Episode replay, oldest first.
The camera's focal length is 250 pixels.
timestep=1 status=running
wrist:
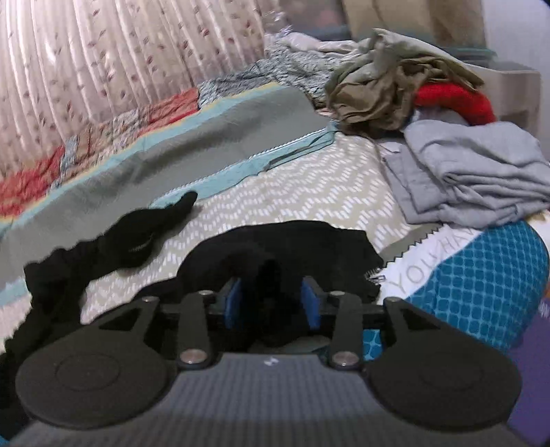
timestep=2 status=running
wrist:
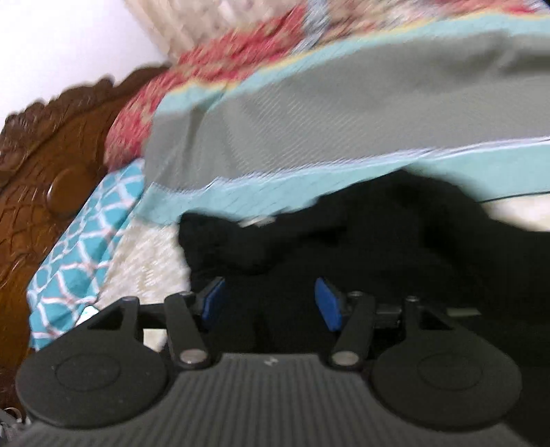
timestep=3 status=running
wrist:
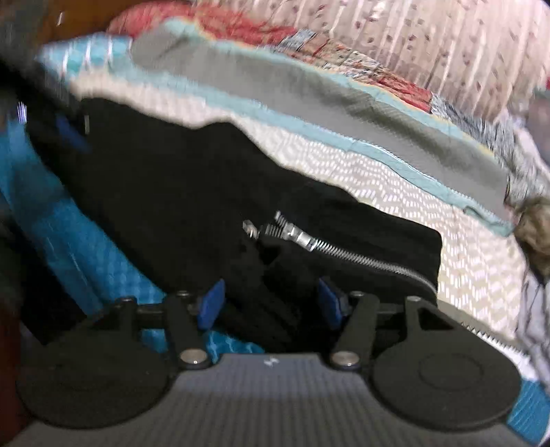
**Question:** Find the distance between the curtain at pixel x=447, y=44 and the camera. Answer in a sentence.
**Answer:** The curtain at pixel x=447, y=44 sits about 81.8 centimeters away.

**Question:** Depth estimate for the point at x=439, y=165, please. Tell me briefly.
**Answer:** Approximately 58.2 centimeters.

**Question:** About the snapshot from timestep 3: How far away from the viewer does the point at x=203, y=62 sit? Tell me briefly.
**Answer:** Around 71.8 centimeters.

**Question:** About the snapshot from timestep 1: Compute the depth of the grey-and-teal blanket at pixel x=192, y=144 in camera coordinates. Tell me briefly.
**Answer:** Approximately 67.0 centimeters.

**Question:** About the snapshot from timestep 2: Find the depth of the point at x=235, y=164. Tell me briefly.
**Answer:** About 43.5 centimeters from the camera.

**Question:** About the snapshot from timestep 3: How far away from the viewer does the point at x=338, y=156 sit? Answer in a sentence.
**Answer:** The camera is 49.5 centimeters from the point at x=338, y=156.

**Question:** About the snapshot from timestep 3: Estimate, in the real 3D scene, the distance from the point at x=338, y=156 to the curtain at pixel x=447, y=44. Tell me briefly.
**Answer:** About 109.5 centimeters apart.

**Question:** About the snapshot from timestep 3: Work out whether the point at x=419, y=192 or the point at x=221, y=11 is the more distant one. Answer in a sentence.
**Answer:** The point at x=221, y=11 lies farther out.

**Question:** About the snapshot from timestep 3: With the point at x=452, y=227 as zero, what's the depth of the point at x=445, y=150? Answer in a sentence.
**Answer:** The point at x=445, y=150 sits 17.7 centimeters further back.

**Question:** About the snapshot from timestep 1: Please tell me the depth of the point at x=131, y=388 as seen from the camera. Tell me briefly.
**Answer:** Somewhere near 4.0 centimeters.

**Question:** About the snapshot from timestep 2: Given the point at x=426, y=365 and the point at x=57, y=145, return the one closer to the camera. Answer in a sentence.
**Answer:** The point at x=426, y=365 is closer.

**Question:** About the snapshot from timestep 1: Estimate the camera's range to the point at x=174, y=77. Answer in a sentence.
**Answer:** The camera is 111.2 centimeters from the point at x=174, y=77.

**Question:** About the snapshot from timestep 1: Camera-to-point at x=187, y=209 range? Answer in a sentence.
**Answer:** The depth is 44.9 centimeters.

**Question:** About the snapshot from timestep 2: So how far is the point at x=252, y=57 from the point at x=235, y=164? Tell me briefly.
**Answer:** roughly 44.7 centimeters

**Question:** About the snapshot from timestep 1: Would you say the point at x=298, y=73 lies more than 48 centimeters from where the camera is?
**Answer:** yes

